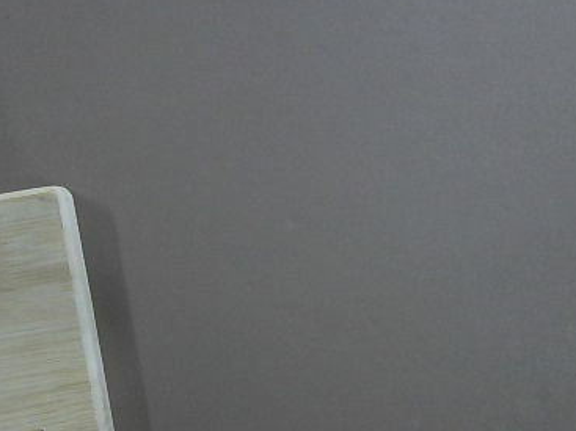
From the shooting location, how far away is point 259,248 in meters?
0.286

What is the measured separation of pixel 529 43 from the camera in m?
0.299

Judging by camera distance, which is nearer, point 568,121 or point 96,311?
point 96,311

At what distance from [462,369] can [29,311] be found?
16.9cm

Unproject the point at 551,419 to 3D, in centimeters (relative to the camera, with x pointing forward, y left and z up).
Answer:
(29.9, -10.6, -8.2)

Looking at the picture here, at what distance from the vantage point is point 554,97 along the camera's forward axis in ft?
0.984

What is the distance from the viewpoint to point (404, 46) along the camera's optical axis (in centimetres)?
29.3

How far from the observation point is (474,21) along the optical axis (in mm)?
296

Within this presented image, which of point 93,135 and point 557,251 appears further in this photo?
point 557,251

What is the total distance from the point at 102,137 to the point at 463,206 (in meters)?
0.145

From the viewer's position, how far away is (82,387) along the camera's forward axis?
262mm

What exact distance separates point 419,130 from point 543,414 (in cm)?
12.4

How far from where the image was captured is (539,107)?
29.9 centimetres

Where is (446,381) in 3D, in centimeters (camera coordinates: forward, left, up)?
(29.5, -6.3, -6.6)

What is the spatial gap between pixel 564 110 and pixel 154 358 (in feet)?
0.626

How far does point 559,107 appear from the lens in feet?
0.985

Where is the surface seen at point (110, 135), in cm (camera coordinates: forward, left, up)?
(27.9, 6.9, 3.1)

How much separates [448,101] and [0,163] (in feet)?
0.580

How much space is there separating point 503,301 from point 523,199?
0.042 meters

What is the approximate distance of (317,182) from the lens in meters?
0.289
